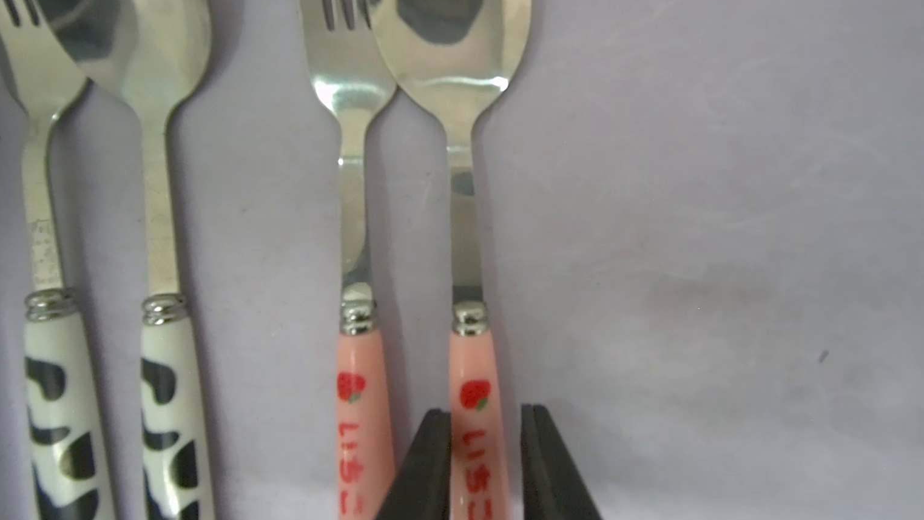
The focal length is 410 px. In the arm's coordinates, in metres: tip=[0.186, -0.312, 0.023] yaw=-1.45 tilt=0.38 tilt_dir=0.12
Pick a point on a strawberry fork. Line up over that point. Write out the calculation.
Strawberry fork: at (352, 97)
Spot straight below the gripper: (488, 427)
Gap right in the picture ≈ -0.031 m
Gap up in the picture ≈ 0.073 m
Picture right, in the arm's axes = (cos(yaw), sin(yaw)) = (cos(-1.45), sin(-1.45)) = (0.121, -0.993)
Picture up, in the arm's axes = (-sin(yaw), cos(yaw)) = (0.993, 0.121)
Move = gap right · picture right + gap up · picture up = -0.031 · (0.121, -0.993) + 0.073 · (0.993, 0.121) = (0.069, 0.040) m
Target = tip + move = (0.186, -0.312) + (0.069, 0.040) = (0.255, -0.272) m
Distance to move = √(0.069² + 0.040²) = 0.080 m
Already lined up (within 0.02 m)? 0.080 ≥ 0.02, so no
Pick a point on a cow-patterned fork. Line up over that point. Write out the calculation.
Cow-patterned fork: at (37, 198)
Spot straight below the gripper: (488, 427)
Gap right in the picture ≈ -0.110 m
Gap up in the picture ≈ 0.052 m
Picture right, in the arm's axes = (cos(yaw), sin(yaw)) = (cos(-1.45), sin(-1.45)) = (0.121, -0.993)
Picture up, in the arm's axes = (-sin(yaw), cos(yaw)) = (0.993, 0.121)
Move = gap right · picture right + gap up · picture up = -0.110 · (0.121, -0.993) + 0.052 · (0.993, 0.121) = (0.038, 0.116) m
Target = tip + move = (0.186, -0.312) + (0.038, 0.116) = (0.224, -0.196) m
Distance to move = √(0.038² + 0.116²) = 0.122 m
Already lined up (within 0.02 m)? 0.122 ≥ 0.02, so no
